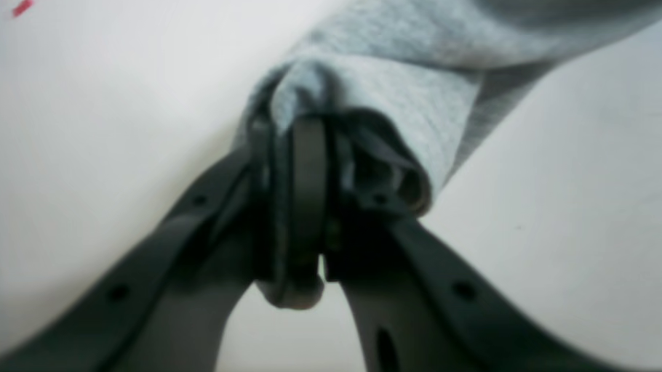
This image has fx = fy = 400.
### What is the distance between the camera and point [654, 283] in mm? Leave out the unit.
157

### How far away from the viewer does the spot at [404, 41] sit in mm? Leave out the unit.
144

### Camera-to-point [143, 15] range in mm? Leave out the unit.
240

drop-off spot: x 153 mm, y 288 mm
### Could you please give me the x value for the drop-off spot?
153 mm

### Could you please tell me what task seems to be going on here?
Picking up or folding fabric

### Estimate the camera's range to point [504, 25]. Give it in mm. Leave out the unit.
147

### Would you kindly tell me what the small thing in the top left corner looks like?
It is a small red mark on the pale surface.

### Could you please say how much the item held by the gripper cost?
I can't tell from the photo.

